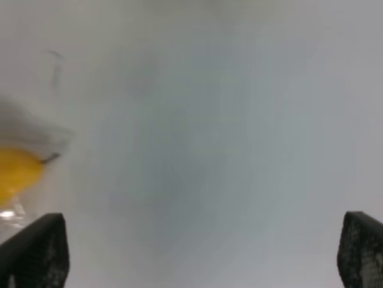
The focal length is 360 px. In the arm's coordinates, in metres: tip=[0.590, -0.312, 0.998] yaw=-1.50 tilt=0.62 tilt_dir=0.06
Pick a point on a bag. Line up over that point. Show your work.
Bag: pixel (21, 173)
Spot straight below the gripper: (192, 232)
Offset right in the image ≈ -0.169 m
Offset up in the image ≈ 0.057 m
Image right, in the arm's axes = (cos(yaw), sin(yaw)) = (cos(-1.50), sin(-1.50)) = (0.071, -0.997)
Image up, in the arm's axes = (-sin(yaw), cos(yaw)) = (0.997, 0.071)
Move = offset right * image right + offset up * image up = -0.169 * (0.071, -0.997) + 0.057 * (0.997, 0.071) = (0.045, 0.173) m
Target = tip + move = (0.590, -0.312) + (0.045, 0.173) = (0.635, -0.139) m
Length of the move = sqrt(0.045^2 + 0.173^2) = 0.179 m
Already lined up (within 0.02 m)? 0.179 >= 0.02, so no
